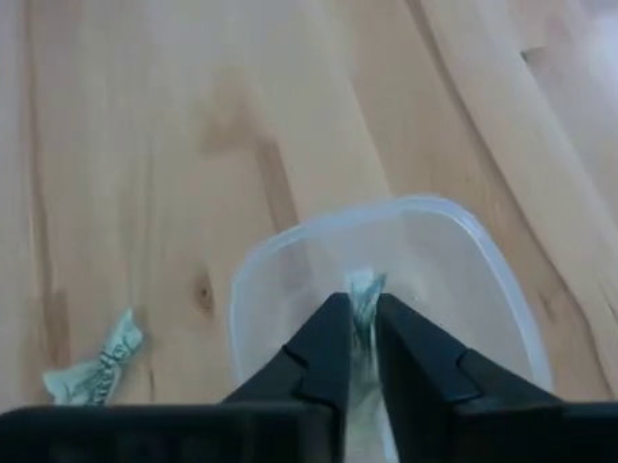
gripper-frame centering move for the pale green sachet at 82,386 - left: 10.8 cm and down: 6.0 cm
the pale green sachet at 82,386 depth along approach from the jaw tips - 4.8 cm
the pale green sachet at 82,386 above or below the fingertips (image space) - below
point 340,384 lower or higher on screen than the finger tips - lower
